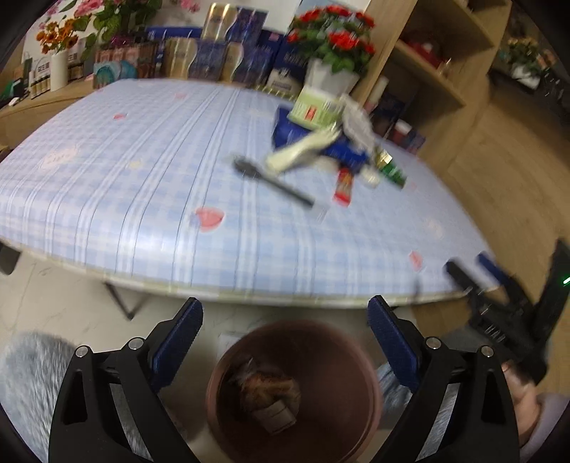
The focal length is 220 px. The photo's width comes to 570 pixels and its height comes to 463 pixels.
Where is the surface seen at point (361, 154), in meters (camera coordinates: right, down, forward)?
(0.120, -0.128, 0.308)

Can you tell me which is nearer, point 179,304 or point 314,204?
point 314,204

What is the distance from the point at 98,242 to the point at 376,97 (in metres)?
0.815

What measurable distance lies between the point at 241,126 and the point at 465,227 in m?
0.606

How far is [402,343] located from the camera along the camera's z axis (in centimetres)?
6.8

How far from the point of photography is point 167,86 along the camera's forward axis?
0.403 m

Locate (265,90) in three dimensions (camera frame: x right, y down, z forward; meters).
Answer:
(-0.068, -0.559, 0.706)

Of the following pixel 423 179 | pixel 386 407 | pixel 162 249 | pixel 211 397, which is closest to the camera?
pixel 162 249

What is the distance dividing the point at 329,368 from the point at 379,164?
408 millimetres

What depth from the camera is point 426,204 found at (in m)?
0.402

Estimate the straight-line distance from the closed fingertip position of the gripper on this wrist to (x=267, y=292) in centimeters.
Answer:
5.3

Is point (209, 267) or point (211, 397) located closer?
point (209, 267)

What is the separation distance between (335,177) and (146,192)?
9.85 inches

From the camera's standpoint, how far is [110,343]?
1.342 feet

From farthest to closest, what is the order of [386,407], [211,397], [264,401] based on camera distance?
[264,401] → [386,407] → [211,397]

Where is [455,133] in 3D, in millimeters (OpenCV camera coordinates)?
(699, -423, 613)

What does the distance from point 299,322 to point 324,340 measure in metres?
0.065

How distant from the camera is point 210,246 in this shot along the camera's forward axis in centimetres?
16.8

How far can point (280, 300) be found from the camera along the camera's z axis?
0.187 meters

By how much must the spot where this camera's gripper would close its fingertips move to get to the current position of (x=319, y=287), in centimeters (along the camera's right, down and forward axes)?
(3.2, 1.1, 6.1)

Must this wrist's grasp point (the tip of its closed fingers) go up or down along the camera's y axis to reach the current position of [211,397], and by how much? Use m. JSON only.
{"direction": "down", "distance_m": 0.159}

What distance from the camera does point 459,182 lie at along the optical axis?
2.247 ft

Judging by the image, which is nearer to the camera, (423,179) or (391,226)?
(391,226)

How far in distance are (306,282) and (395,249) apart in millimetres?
133

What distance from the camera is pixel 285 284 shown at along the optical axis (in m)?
0.184

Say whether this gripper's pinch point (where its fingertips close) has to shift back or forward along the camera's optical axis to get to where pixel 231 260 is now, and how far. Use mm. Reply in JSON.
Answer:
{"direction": "forward", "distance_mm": 41}

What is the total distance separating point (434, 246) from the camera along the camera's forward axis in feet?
0.973
